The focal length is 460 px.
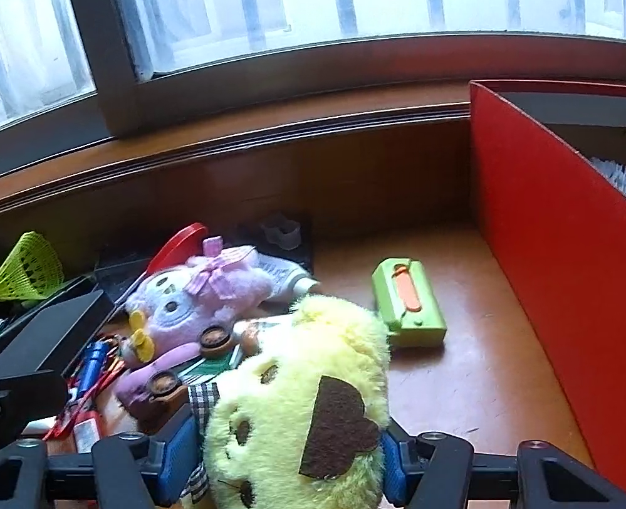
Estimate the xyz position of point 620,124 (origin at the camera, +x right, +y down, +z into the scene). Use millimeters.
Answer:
(276, -124, 343)

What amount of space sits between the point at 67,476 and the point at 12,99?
64.9 cm

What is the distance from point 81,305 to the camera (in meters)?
0.21

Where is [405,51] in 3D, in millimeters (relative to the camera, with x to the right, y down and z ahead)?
(94, -204, 432)

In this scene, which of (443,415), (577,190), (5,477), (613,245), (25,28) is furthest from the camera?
(25,28)

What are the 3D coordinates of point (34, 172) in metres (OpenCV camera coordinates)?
(-0.280, -0.091, 0.412)

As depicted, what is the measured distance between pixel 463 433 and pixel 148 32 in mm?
467

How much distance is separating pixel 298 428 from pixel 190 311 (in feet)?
0.63

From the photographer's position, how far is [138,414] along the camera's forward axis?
0.24 m

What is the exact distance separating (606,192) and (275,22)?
0.48 metres

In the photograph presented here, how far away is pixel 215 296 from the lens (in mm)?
284

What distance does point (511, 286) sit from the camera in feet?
1.02

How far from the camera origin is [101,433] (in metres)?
0.24

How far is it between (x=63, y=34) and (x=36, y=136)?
161 millimetres

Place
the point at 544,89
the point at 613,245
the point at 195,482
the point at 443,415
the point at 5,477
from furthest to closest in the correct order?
the point at 544,89
the point at 443,415
the point at 613,245
the point at 195,482
the point at 5,477

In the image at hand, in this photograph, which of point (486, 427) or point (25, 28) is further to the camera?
point (25, 28)

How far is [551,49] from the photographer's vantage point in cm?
43.5

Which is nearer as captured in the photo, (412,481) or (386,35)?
(412,481)

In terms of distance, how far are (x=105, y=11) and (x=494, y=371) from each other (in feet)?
1.46

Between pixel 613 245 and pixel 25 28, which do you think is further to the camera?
pixel 25 28

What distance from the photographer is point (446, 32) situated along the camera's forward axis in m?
0.43

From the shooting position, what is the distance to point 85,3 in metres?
0.37

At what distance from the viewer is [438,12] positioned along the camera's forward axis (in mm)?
544
